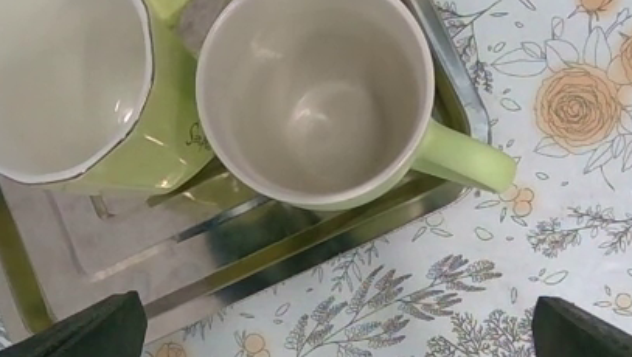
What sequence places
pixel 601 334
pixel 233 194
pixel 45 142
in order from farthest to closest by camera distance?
1. pixel 233 194
2. pixel 45 142
3. pixel 601 334

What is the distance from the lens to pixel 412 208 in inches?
12.37

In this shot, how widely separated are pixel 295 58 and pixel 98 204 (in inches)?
5.21

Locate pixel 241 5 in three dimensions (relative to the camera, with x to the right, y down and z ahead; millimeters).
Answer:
(-25, -59, 235)

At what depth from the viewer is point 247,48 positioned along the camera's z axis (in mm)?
258

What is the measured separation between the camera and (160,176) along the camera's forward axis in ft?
0.903

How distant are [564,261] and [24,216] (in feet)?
0.892

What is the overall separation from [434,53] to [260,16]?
0.343 ft

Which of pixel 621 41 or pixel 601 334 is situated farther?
pixel 621 41

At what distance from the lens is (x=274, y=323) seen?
323 mm

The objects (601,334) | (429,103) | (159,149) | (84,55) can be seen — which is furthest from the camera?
(84,55)

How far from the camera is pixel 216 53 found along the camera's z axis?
23.9 cm

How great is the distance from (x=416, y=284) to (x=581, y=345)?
199 millimetres

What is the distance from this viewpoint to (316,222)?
1.064ft

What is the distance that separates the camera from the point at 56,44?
29.0 centimetres

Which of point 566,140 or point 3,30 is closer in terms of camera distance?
point 3,30

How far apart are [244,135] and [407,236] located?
0.322ft

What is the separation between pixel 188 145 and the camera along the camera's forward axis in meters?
0.277

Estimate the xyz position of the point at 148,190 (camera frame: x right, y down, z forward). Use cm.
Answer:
(-7.1, 0.5, 28.6)

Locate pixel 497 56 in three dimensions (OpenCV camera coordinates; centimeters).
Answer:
(8.7, -5.8, 32.2)

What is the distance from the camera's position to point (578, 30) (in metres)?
0.317

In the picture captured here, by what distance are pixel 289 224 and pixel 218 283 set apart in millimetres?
46

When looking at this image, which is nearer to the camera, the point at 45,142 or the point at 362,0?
the point at 362,0
